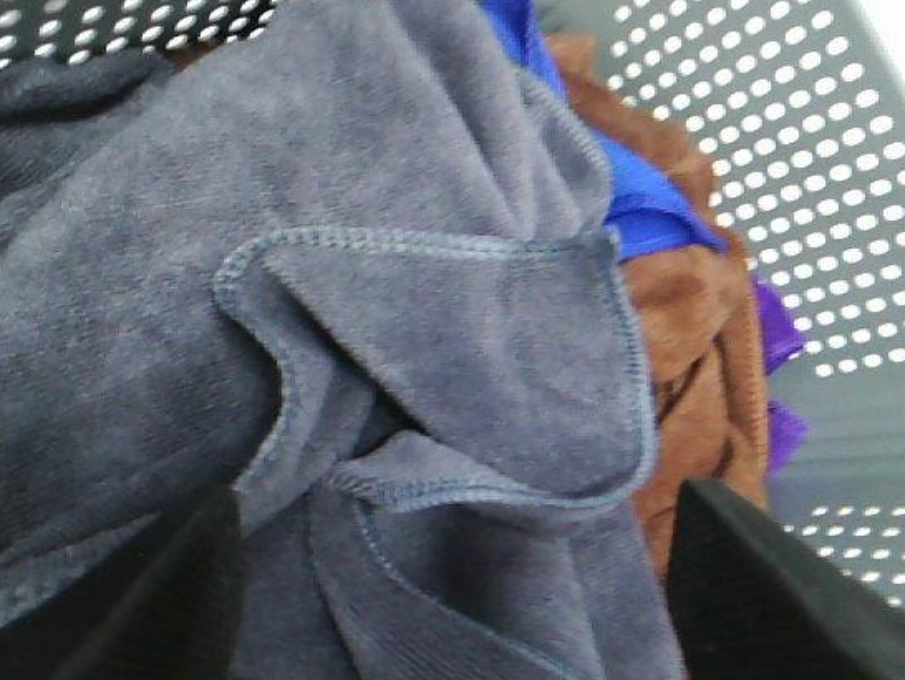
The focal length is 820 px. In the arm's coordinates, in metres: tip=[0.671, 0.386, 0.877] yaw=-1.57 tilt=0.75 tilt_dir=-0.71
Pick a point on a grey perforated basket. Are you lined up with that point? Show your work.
Grey perforated basket: at (764, 57)
Spot straight below the gripper: (307, 520)
Error right in the picture ≈ 0.165 m
Error up in the picture ≈ 0.155 m
Picture right, in the arm's axes = (cos(yaw), sin(yaw)) = (cos(-1.57), sin(-1.57)) = (0.001, -1.000)
Picture up, in the arm's axes = (-sin(yaw), cos(yaw)) = (1.000, 0.001)
Move = error right × picture right + error up × picture up = 0.165 × (0.001, -1.000) + 0.155 × (1.000, 0.001) = (0.155, -0.165) m
Goal = tip + move = (0.671, 0.386) + (0.155, -0.165) = (0.826, 0.221) m
Distance to move = √(0.155² + (-0.165)²) = 0.226 m
Lined up (within 0.02 m)? 0.226 ≥ 0.02, so no
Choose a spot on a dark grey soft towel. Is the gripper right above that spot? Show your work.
Dark grey soft towel: at (327, 281)
Spot straight below the gripper: (307, 520)
Error right in the picture ≈ -0.002 m
Error up in the picture ≈ 0.048 m
Picture right, in the arm's axes = (cos(yaw), sin(yaw)) = (cos(-1.57), sin(-1.57)) = (0.001, -1.000)
Picture up, in the arm's axes = (-sin(yaw), cos(yaw)) = (1.000, 0.001)
Move = error right × picture right + error up × picture up = -0.002 × (0.001, -1.000) + 0.048 × (1.000, 0.001) = (0.048, 0.002) m
Goal = tip + move = (0.671, 0.386) + (0.048, 0.002) = (0.719, 0.388) m
Distance to move = √(0.048² + 0.002²) = 0.048 m
Lined up (within 0.02 m)? 0.048 ≥ 0.02, so no
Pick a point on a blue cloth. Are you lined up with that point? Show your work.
Blue cloth: at (653, 221)
Spot straight below the gripper: (307, 520)
Error right in the picture ≈ 0.113 m
Error up in the picture ≈ 0.087 m
Picture right, in the arm's axes = (cos(yaw), sin(yaw)) = (cos(-1.57), sin(-1.57)) = (0.001, -1.000)
Picture up, in the arm's axes = (-sin(yaw), cos(yaw)) = (1.000, 0.001)
Move = error right × picture right + error up × picture up = 0.113 × (0.001, -1.000) + 0.087 × (1.000, 0.001) = (0.087, -0.113) m
Goal = tip + move = (0.671, 0.386) + (0.087, -0.113) = (0.758, 0.273) m
Distance to move = √(0.087² + (-0.113)²) = 0.143 m
Lined up (within 0.02 m)? 0.143 ≥ 0.02, so no
